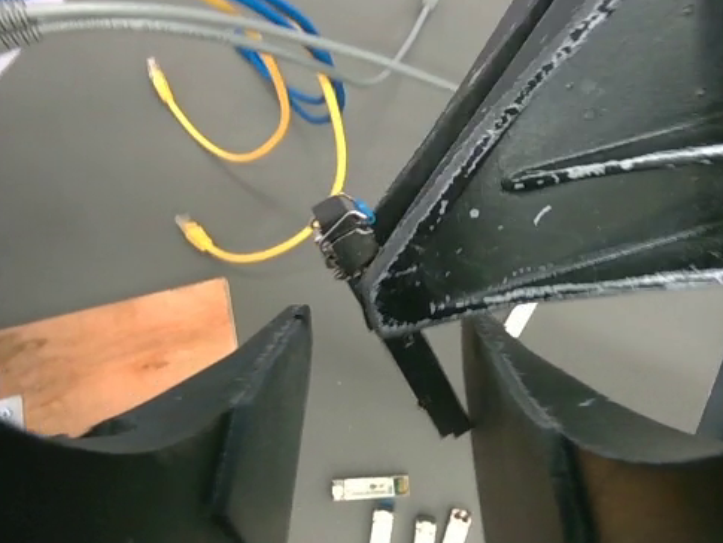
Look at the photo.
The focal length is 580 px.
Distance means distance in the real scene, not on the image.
Input: How far would I have to move to get from the spot at pixel (579, 394) to the spot at pixel (456, 18) in a straight line? A rough figure will do. Spell it out.
Output: Fifty-four centimetres.
Input: How far does the spot at pixel (626, 240) lie from the point of view of this shot? A rough figure will do. Spell it out.
Output: Eleven centimetres.
Input: How much further from the camera does the spot at pixel (465, 487) appear to be than the spot at pixel (579, 394)? A rough figure will do. Spell it out.
Output: Thirty-four centimetres.
Input: Guess how far the spot at pixel (626, 157) is from the lens. A rough figure will do. Spell it out.
Output: Ten centimetres.
Input: Which one is more in the foreground, the spot at pixel (456, 18) or the spot at pixel (555, 361)?
Output: The spot at pixel (555, 361).
Input: distance camera the spot at pixel (130, 169)
A rough figure will do. Spell it out.
Output: Fifty-three centimetres.
